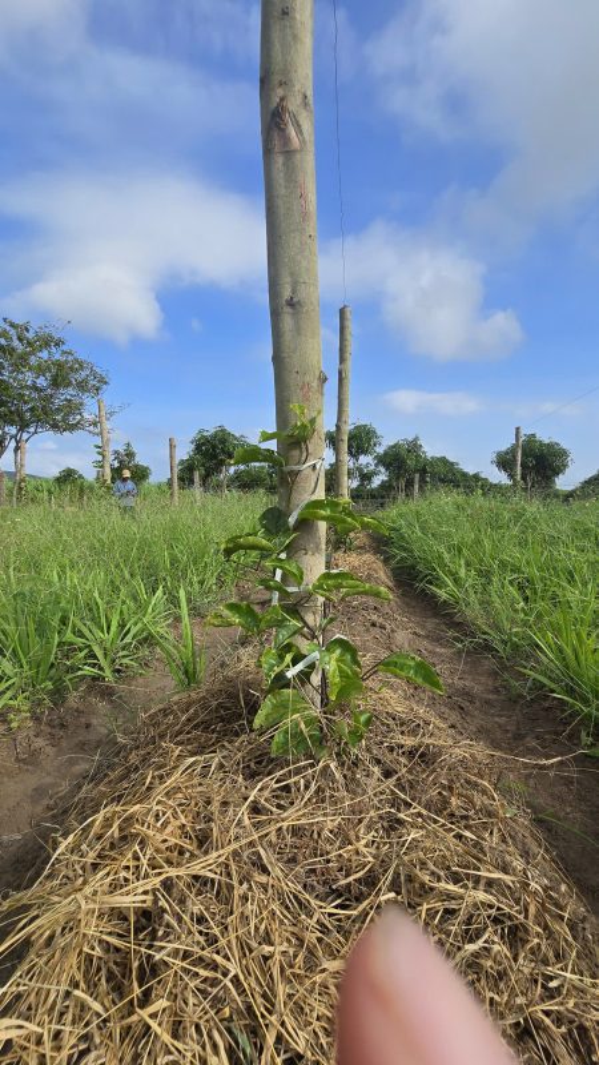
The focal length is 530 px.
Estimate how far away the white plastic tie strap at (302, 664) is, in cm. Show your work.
Edge pixels: (285, 676), (319, 654)
Actual size ≈ 10.6 cm
Size in pixels = √((319 − 285)² + (676 − 654)²) = 40 px
Depth = focal length × actual size ÷ size in pixels = 530 × 10.6 ÷ 40 = 140.4 cm
